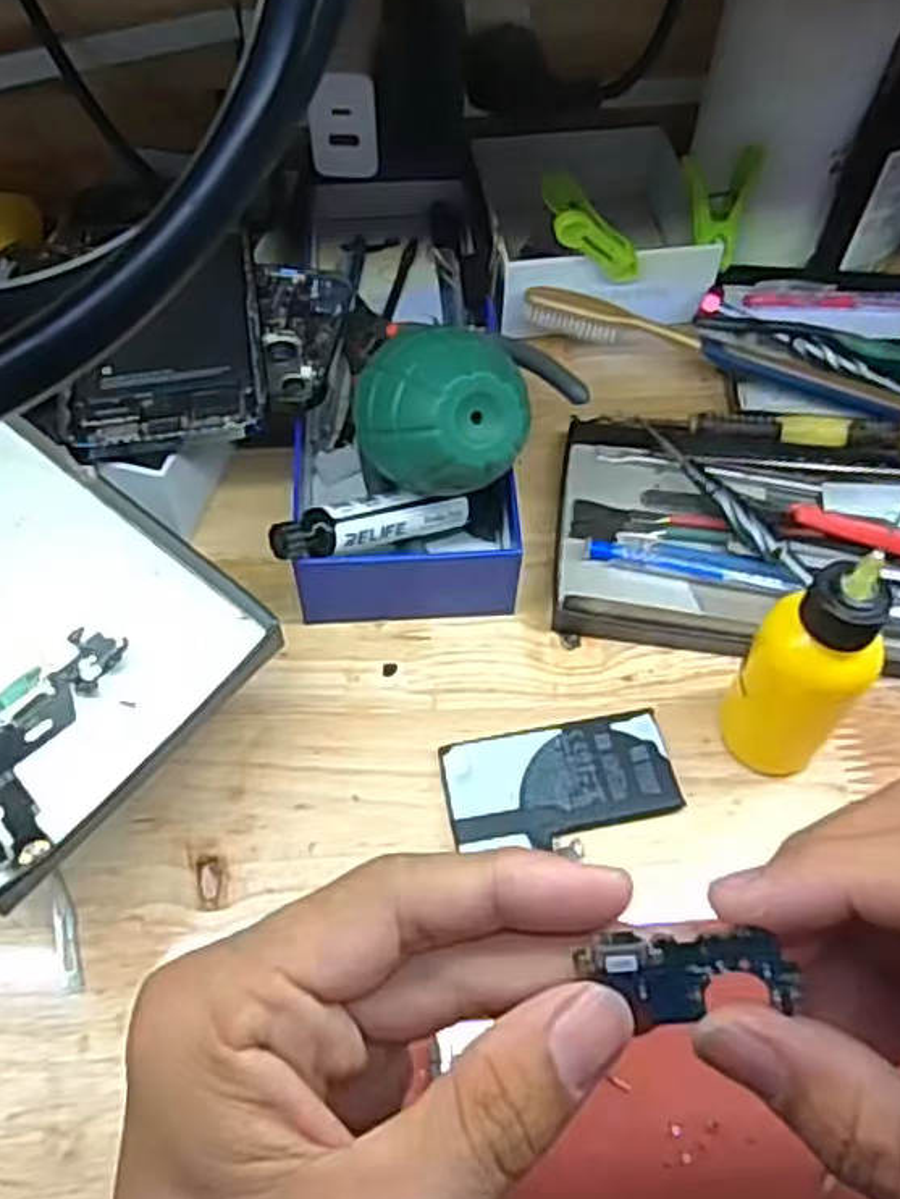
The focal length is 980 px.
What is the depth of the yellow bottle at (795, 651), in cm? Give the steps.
Endpoints: (882, 558), (725, 749)
Physical size ≈ 7.7 cm
Size in the image = √((882 - 725)² + (749 - 558)²) = 247 px
Depth = focal length · physical size / size in the image = 980 · 7.7 / 247 = 30.6 cm
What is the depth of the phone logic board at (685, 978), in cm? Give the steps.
Endpoints: (578, 976), (783, 949)
Physical size ≈ 3.9 cm
Size in the image = √((783 - 578)² + (976 - 949)²) = 207 px
Depth = focal length · physical size / size in the image = 980 · 3.9 / 207 = 18.5 cm
